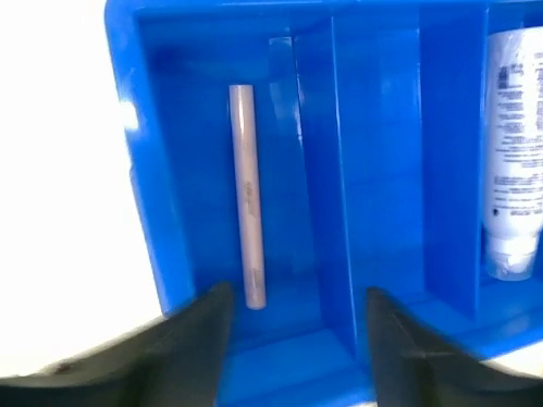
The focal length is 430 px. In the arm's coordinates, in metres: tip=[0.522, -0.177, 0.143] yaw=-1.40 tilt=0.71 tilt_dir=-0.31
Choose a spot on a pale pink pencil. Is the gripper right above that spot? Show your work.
Pale pink pencil: at (247, 193)
Going straight down, the gripper lands at: (233, 227)
Error right in the image ≈ 0.007 m
Error up in the image ≈ 0.021 m
Image right, in the arm's axes = (cos(yaw), sin(yaw)) = (cos(-1.40), sin(-1.40)) = (0.170, -0.985)
Image up, in the arm's axes = (-sin(yaw), cos(yaw)) = (0.985, 0.170)
Move = error right · image right + error up · image up = 0.007 · (0.170, -0.985) + 0.021 · (0.985, 0.170) = (0.022, -0.003) m
New position = tip + move = (0.522, -0.177) + (0.022, -0.003) = (0.544, -0.180) m
Distance to move = √(0.022² + (-0.003)²) = 0.022 m
Lined up (within 0.02 m)? 0.022 ≥ 0.02, so no
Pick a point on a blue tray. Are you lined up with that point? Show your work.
Blue tray: at (145, 176)
Going straight down, the gripper lands at: (233, 227)
Error right in the image ≈ -0.046 m
Error up in the image ≈ 0.038 m
Image right, in the arm's axes = (cos(yaw), sin(yaw)) = (cos(-1.40), sin(-1.40)) = (0.170, -0.985)
Image up, in the arm's axes = (-sin(yaw), cos(yaw)) = (0.985, 0.170)
Move = error right · image right + error up · image up = -0.046 · (0.170, -0.985) + 0.038 · (0.985, 0.170) = (0.030, 0.052) m
New position = tip + move = (0.522, -0.177) + (0.030, 0.052) = (0.552, -0.125) m
Distance to move = √(0.030² + 0.052²) = 0.060 m
Lined up (within 0.02 m)? 0.060 ≥ 0.02, so no
